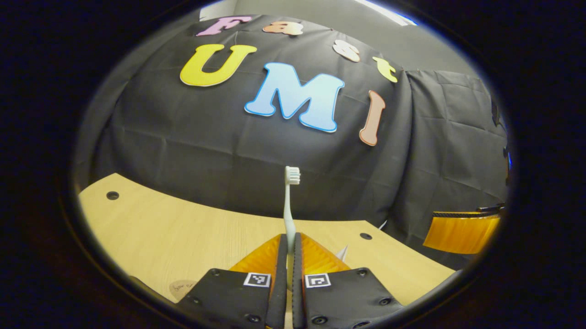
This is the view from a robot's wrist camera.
How far apart are the spot at (216,89) and the spot at (285,92) in real space, point to point?
31.8 cm
Would you say the spot at (183,127) sits under 70 cm away from the camera? (yes/no)
yes
Estimate the camera's range to the spot at (285,92).
59.3 cm
Find the real distance, not the image one, between the spot at (183,127) and the spot at (237,240).
55.0 cm
If you measured from the camera, would the spot at (238,218) or the spot at (349,121) be closer?
the spot at (238,218)
The spot at (216,89) is how far from the camera?
49.7 cm
How far do you reckon the spot at (349,121) is from the spot at (238,218)?
70.5 cm
